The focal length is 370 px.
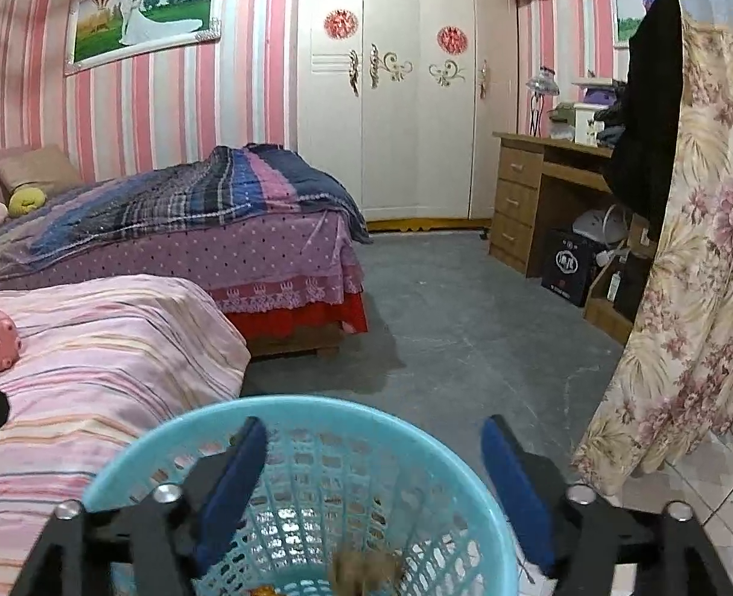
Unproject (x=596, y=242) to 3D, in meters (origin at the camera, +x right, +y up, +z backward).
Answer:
(1.038, 0.266, -1.444)

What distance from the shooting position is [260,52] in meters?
2.262

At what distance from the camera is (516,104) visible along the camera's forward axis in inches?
91.16

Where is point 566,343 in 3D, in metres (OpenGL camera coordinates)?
(0.748, -0.163, -1.243)

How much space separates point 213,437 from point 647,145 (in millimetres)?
1341

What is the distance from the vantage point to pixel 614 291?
1.325 m

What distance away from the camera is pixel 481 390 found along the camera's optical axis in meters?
1.021

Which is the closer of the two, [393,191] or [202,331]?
[202,331]

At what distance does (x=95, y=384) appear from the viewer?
0.855ft

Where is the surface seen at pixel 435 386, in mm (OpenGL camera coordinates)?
(199, -254, -1044)

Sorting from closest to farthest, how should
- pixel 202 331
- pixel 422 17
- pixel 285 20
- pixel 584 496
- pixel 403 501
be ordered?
pixel 584 496 → pixel 403 501 → pixel 202 331 → pixel 422 17 → pixel 285 20

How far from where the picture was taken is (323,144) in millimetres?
2129

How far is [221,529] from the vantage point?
6.9cm

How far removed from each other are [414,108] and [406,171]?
42.6 cm

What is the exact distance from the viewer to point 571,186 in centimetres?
160.9

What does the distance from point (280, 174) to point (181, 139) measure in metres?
1.794

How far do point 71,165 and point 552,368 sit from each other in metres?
3.326

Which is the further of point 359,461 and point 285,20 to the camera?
point 285,20

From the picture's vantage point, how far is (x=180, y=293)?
0.477 metres

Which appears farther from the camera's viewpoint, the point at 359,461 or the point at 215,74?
the point at 215,74

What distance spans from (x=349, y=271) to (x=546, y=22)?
240.0 centimetres

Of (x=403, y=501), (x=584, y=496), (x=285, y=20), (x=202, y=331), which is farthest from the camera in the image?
(x=285, y=20)

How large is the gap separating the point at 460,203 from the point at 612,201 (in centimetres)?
120.1
